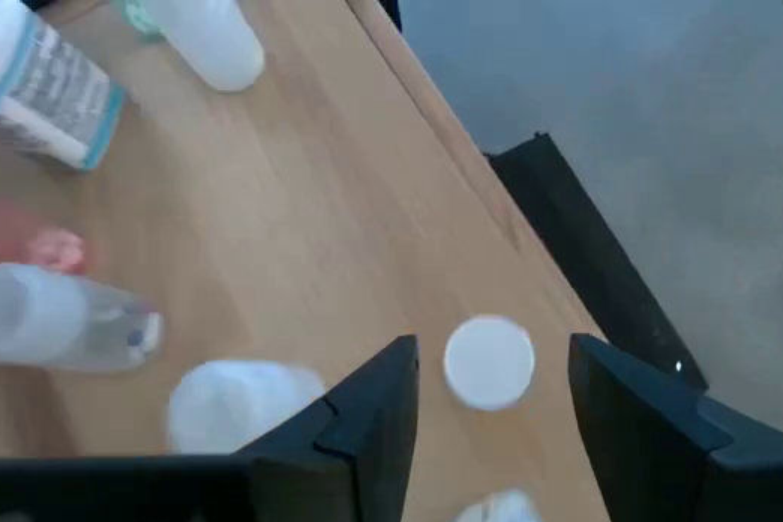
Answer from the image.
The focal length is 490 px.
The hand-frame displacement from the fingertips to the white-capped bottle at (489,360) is 0.1 inches to the right, 1.8 inches down and 2.9 inches forward.
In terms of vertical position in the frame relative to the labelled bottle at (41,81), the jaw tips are further down.
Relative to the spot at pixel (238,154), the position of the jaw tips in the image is lower.
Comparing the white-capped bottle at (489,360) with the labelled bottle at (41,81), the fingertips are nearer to the white-capped bottle.
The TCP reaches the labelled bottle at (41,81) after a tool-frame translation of 7.0 inches to the left, 2.3 inches up and 4.4 inches forward.
